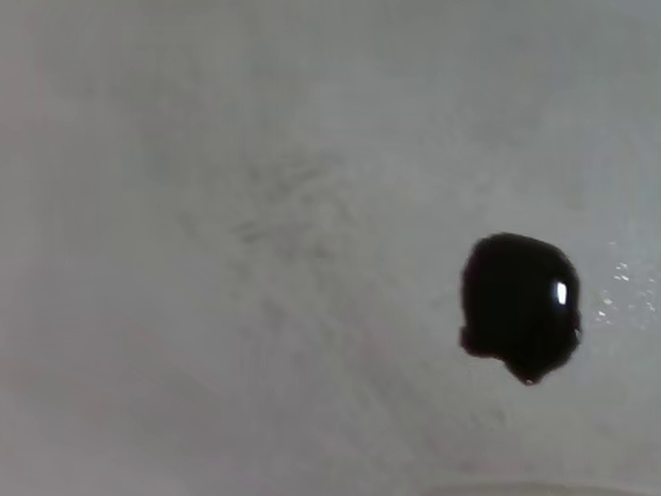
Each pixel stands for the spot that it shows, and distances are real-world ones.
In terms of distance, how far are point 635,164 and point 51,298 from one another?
8.58 inches

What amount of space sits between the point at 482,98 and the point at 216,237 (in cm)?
12.0

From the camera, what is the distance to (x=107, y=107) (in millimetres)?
353

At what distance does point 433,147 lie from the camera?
0.355 metres

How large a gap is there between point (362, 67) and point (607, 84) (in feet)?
0.319

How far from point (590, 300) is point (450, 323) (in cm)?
5.1

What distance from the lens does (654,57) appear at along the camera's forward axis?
38.5cm

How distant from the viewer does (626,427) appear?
0.307 m

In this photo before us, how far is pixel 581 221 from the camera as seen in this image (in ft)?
1.129

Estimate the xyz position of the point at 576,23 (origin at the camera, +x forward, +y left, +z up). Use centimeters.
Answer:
(39.1, -10.1, 9.2)

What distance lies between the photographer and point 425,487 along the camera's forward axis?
29.2cm

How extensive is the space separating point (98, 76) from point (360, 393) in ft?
0.525

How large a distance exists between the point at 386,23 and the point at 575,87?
0.079 m

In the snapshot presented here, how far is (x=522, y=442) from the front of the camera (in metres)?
0.302

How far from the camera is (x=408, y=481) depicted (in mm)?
293

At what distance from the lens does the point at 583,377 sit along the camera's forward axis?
315mm

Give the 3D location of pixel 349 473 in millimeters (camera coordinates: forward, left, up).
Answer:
(293, -6, -70)

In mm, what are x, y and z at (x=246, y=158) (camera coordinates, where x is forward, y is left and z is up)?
(346, 31, 33)
